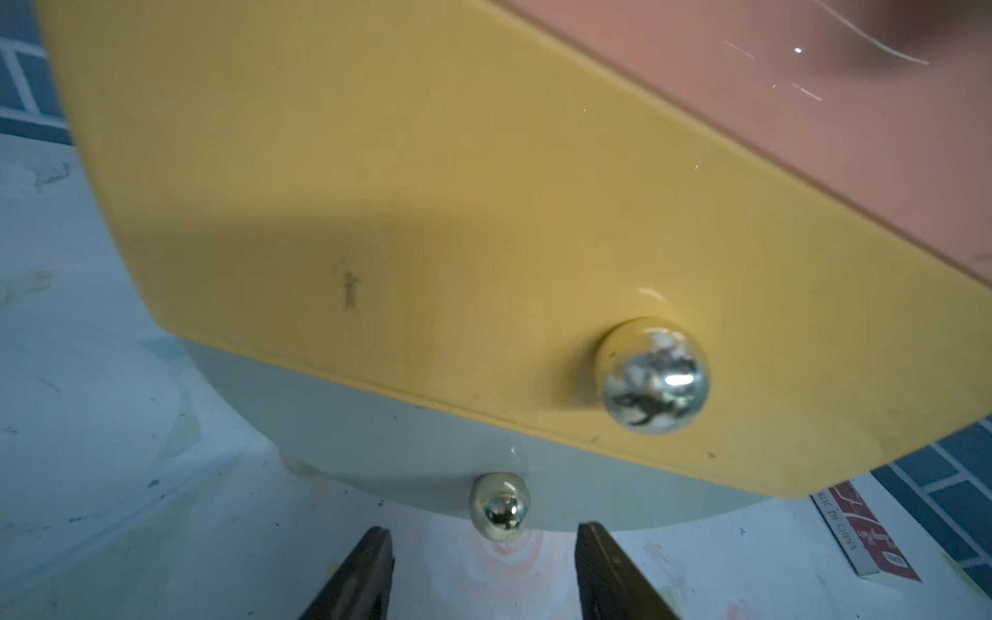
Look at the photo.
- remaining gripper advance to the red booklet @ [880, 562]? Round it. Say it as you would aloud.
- ten centimetres
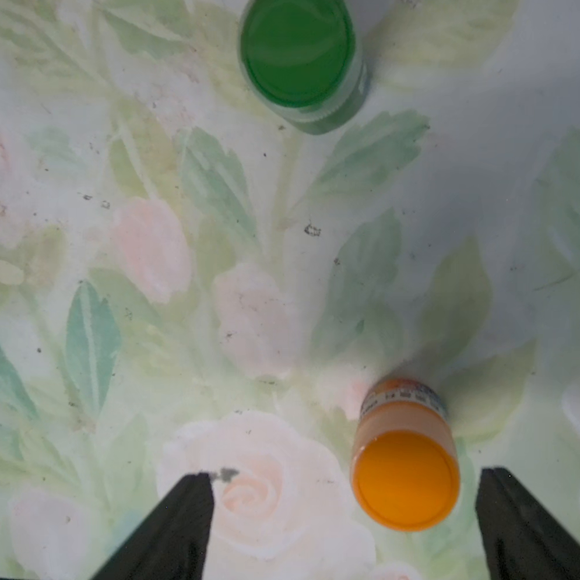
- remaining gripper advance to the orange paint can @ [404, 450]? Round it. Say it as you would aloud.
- two centimetres
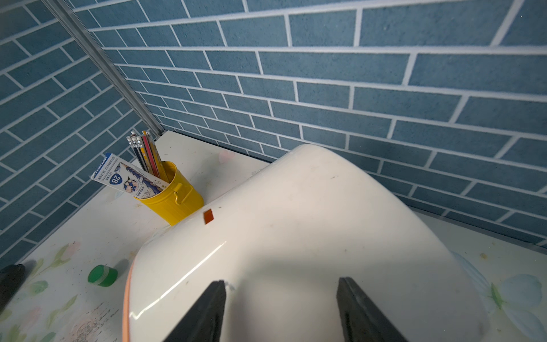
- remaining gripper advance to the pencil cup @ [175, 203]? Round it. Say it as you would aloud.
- twenty-six centimetres
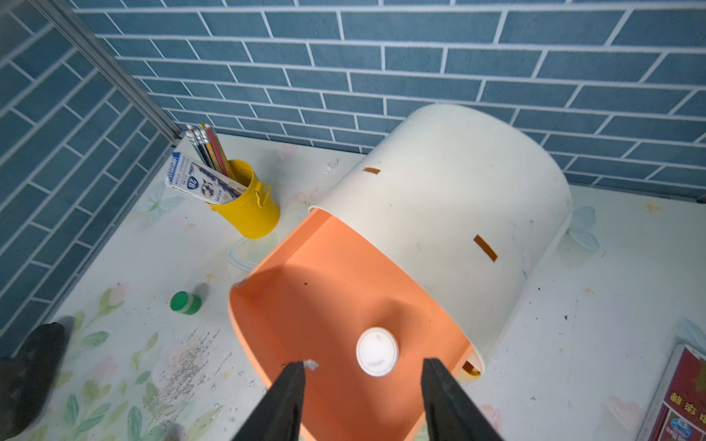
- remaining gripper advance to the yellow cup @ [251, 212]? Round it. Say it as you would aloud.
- thirty-four centimetres
